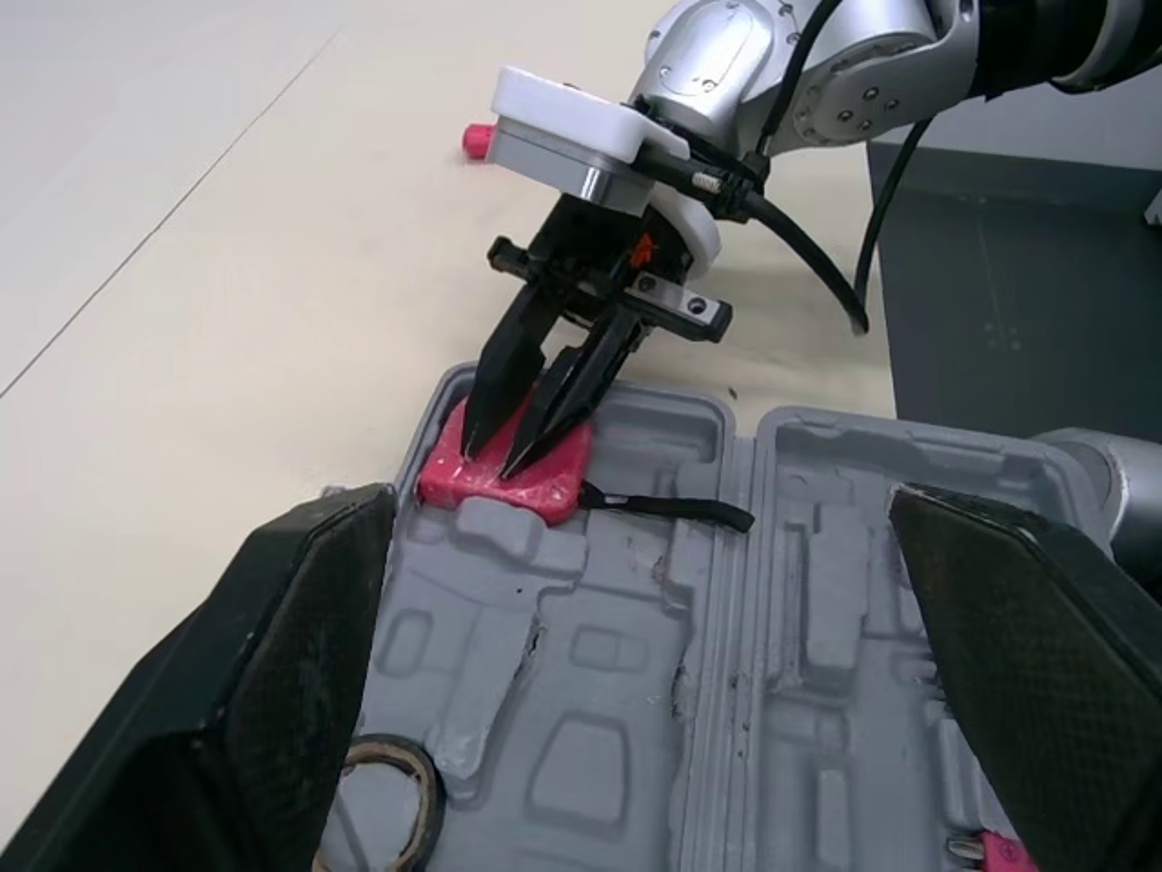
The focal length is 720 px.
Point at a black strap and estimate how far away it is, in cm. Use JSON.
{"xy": [663, 507], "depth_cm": 25.5}
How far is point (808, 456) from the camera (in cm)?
27.7
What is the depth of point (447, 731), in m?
0.211
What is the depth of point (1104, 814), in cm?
6.3
